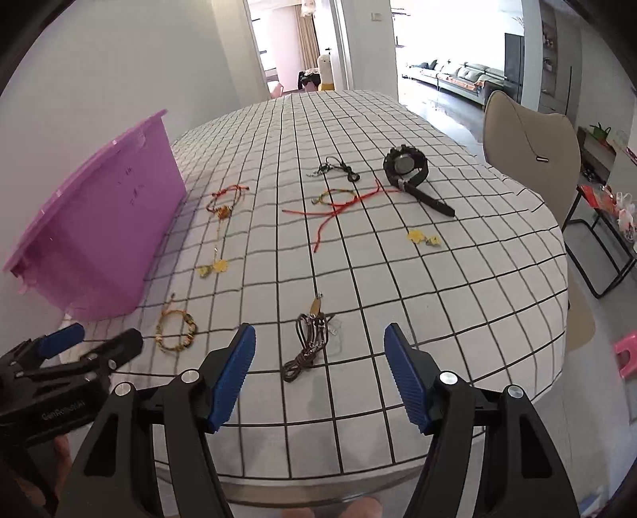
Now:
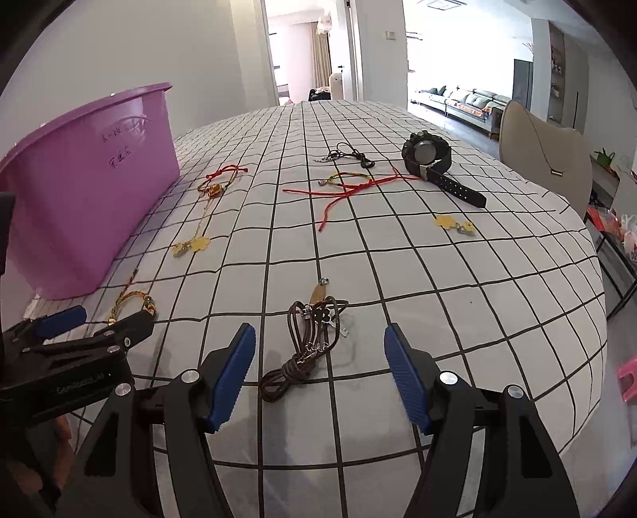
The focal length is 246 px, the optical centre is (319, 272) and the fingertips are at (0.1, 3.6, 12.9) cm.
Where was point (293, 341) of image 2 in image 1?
[300, 340]
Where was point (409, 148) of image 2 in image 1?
[389, 163]
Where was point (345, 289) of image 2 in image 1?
[335, 299]
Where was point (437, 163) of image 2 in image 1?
[414, 175]
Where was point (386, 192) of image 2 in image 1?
[368, 208]
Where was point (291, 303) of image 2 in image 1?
[298, 314]
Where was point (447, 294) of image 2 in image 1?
[409, 301]
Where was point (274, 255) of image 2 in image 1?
[281, 274]
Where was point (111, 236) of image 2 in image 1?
[138, 261]
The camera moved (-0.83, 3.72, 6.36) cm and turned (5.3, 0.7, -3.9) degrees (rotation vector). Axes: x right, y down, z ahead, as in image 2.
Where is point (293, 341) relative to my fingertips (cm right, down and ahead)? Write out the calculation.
Same point in image 1: (300, 340)
Lens distortion: small
With the camera's turn undone = (300, 340) rotated by (-5.3, -0.7, 3.9) degrees = (291, 364)
Disparity in y = 364 - 341 = 23 px
Pixels from centre = 364 - 272 = 92 px
Depth = (focal length · move down - pixels from centre · move ahead) / disparity = (246 · 3.72 - 92 · 6.36) / 23 = (915.12 - 585.12) / 23 = 330 / 23 = 14.3 cm
Right of the camera = (x - centre x) · depth / focal length = (293 - 319) · 14.3 / 246 = -1.5 cm
Down from the camera = (y - centre y) · depth / focal length = (341 - 272) · 14.3 / 246 = 4.0 cm
Offset = (right, down, depth) - fingertips = (-1.5, 4.0, 14.3) - (0.1, 3.6, 12.9) = (-1.6, 0.4, 1.4) cm
Between the fingers? maybe
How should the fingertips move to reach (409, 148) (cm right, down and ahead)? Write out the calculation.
Same point in image 1: (389, 163)
Lens distortion: too large to triangulate
Estimated depth ≈ 26.9 cm
Right of the camera ≈ 11.4 cm
Down from the camera ≈ -15.7 cm
Offset = (right, down, depth) - fingertips = (11.4, -15.7, 26.9) - (0.1, 3.6, 12.9) = (11.3, -19.3, 14.0) cm
Between the fingers? no
